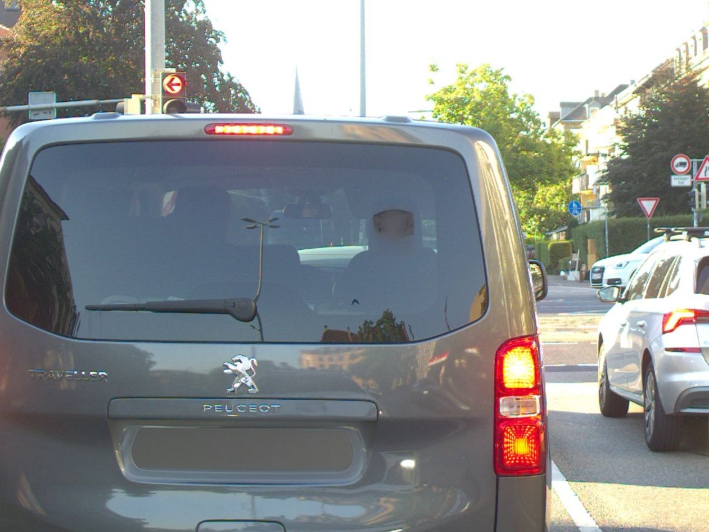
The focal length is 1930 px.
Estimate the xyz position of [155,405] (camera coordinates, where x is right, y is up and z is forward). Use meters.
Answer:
(-0.57, -0.40, 5.56)

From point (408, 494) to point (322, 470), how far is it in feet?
0.86

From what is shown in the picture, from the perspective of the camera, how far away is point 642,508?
10967mm

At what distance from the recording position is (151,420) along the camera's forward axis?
5550 millimetres

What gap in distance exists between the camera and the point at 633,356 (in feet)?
51.0

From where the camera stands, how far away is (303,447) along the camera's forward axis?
5.54m

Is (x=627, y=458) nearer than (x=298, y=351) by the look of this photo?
No

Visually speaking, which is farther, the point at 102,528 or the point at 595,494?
the point at 595,494

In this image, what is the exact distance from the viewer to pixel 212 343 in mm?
5620

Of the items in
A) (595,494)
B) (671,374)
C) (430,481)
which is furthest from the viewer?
(671,374)

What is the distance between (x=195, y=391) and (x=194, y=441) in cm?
14

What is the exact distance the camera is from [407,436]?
18.1ft

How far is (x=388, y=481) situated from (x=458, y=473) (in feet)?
0.67

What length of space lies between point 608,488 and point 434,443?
6503 millimetres

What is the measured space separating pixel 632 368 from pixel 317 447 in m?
10.2

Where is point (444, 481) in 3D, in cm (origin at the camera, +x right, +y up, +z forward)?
(26, -62, 555)

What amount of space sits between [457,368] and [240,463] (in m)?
0.68

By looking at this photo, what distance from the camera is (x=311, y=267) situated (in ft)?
18.3

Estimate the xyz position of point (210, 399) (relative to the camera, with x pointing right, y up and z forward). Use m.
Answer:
(-0.41, -0.38, 5.55)

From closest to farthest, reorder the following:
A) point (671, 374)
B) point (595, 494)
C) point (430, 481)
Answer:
point (430, 481) → point (595, 494) → point (671, 374)

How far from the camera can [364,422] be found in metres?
5.55

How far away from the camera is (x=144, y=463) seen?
5597 mm
